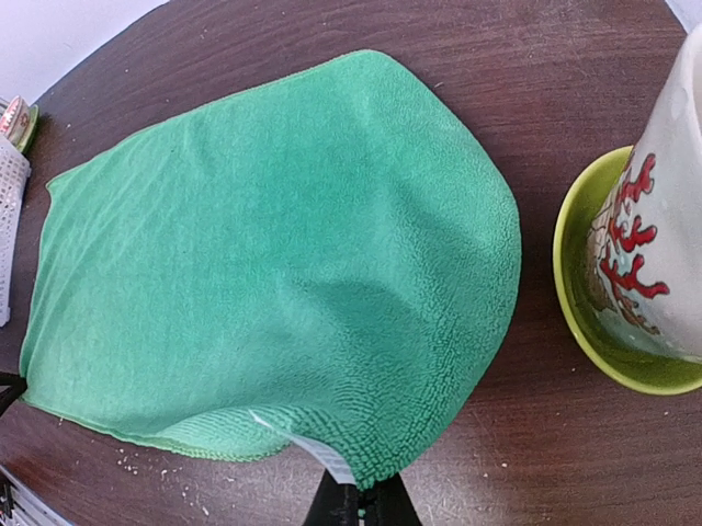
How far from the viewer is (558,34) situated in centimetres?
21.4

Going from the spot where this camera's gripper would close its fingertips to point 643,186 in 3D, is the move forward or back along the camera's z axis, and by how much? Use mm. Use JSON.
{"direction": "back", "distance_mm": 19}

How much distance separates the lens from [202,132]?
0.313 m

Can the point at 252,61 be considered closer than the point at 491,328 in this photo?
No

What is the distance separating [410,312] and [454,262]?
0.036 meters

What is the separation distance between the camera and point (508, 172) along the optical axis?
0.673 ft

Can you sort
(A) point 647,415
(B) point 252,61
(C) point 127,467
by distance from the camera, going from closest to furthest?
(A) point 647,415, (C) point 127,467, (B) point 252,61

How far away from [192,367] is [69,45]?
2.195ft

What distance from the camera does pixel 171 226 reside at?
30.4 centimetres

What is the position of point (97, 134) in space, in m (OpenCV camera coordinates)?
(-0.329, -0.160, 0.373)

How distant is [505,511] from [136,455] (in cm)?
27.9

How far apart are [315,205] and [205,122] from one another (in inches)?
6.32

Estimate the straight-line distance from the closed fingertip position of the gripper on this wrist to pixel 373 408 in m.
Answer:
0.016

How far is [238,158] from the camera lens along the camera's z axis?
28.9cm

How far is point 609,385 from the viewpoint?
0.525 ft

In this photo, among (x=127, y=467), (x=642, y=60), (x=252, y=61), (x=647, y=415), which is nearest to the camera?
(x=647, y=415)

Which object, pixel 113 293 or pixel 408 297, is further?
pixel 113 293

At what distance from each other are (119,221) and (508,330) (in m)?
0.374

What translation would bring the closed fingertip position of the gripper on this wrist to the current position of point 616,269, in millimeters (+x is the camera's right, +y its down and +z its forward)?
(83, -52, 9)

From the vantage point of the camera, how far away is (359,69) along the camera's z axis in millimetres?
255

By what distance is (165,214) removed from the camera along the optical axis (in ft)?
1.022

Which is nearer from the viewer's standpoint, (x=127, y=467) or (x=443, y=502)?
(x=443, y=502)

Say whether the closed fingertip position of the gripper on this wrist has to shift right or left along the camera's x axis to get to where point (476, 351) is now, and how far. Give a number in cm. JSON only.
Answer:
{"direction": "right", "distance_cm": 5.1}

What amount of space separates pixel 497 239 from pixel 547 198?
0.149 feet

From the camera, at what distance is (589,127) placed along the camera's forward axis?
0.637ft

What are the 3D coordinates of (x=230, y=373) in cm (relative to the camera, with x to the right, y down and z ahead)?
(-8.5, 7.6, 23.4)

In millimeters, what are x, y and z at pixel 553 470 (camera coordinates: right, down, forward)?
(106, 113, 158)
